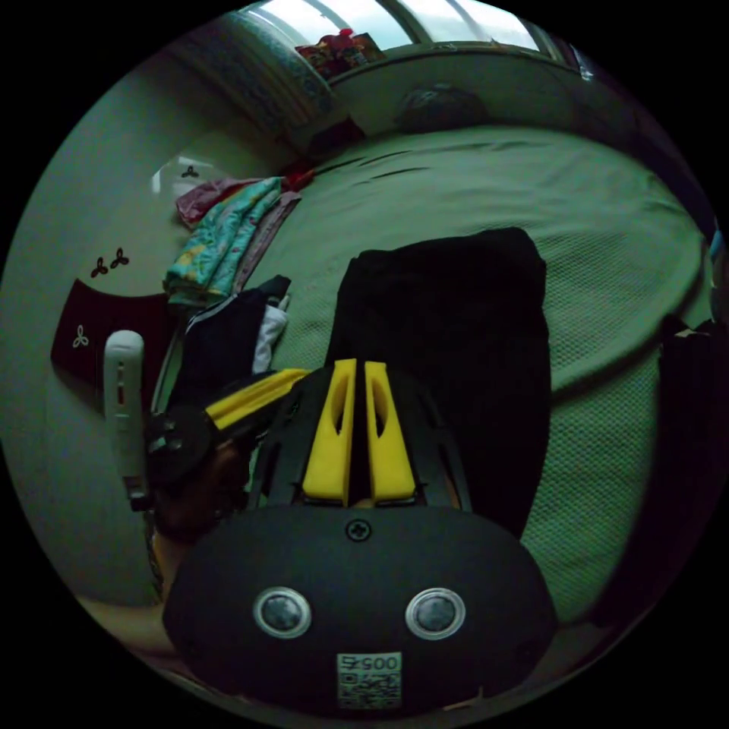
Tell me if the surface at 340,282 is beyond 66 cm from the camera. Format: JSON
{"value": false}
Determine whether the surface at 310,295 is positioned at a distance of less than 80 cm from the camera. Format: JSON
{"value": true}
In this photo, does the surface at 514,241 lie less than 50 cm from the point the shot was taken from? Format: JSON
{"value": true}
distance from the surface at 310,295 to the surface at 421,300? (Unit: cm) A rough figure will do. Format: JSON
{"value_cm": 23}
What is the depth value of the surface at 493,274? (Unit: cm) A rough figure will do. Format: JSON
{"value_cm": 22}
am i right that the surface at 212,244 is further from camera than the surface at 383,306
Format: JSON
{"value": true}
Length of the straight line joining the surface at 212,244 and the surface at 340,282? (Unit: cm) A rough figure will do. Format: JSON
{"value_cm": 54}
